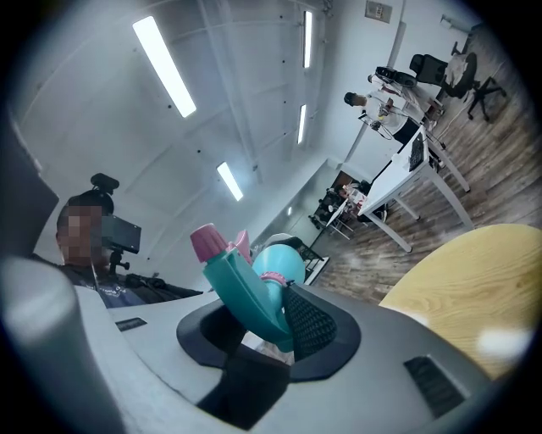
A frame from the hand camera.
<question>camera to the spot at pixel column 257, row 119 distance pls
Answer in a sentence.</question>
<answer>The camera sees the spot at pixel column 257, row 119 at a depth of 299.9 centimetres.</answer>
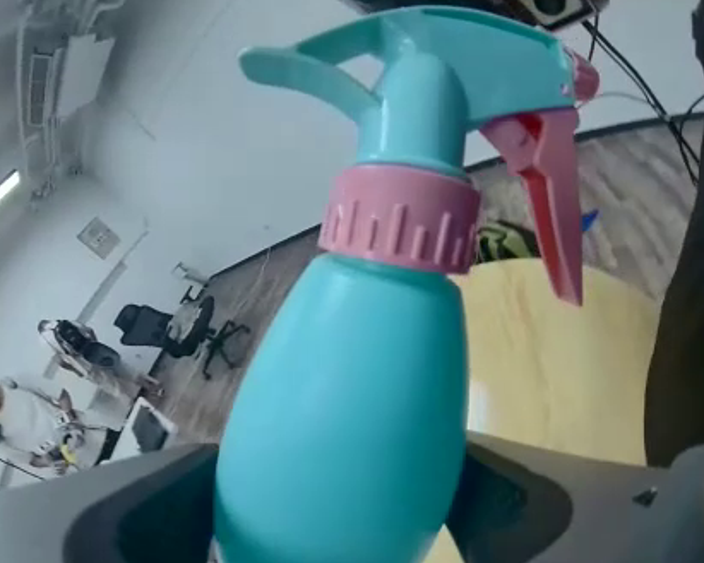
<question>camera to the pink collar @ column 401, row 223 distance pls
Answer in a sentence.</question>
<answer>The camera sees the pink collar @ column 401, row 223 at a depth of 10.4 centimetres.</answer>
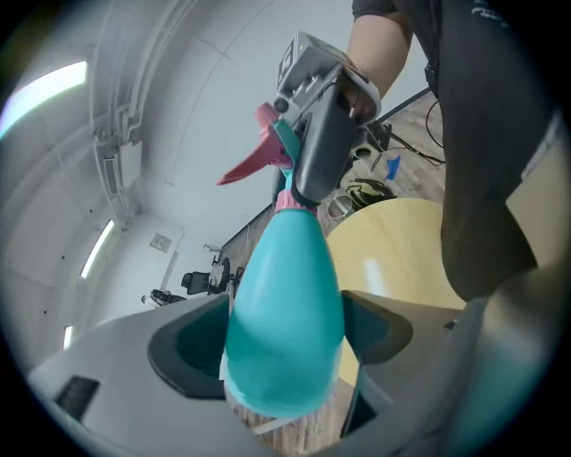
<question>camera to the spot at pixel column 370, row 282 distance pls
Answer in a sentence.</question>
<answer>The camera sees the spot at pixel column 370, row 282 at a depth of 37.8 centimetres.</answer>
